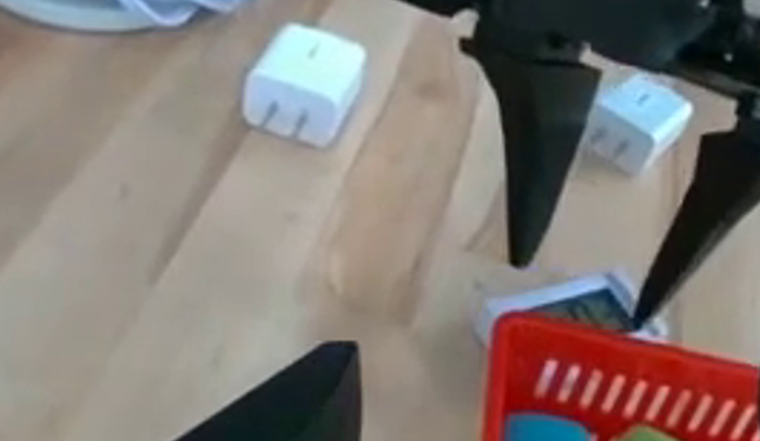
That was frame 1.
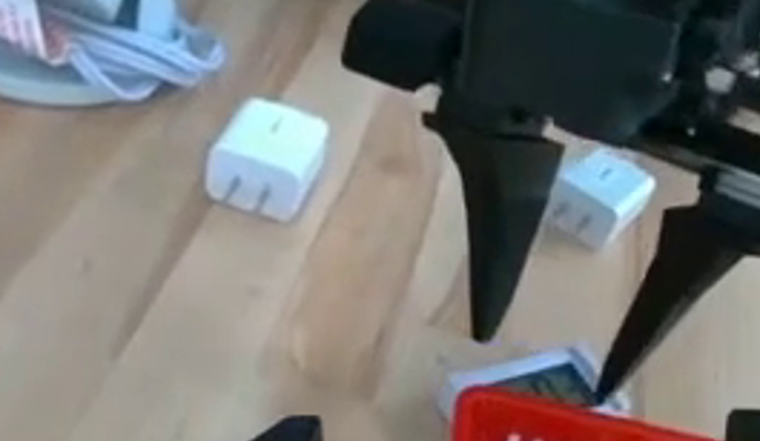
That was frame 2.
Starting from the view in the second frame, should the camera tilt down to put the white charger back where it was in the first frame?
yes

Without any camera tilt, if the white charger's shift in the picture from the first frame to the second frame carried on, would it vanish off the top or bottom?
bottom

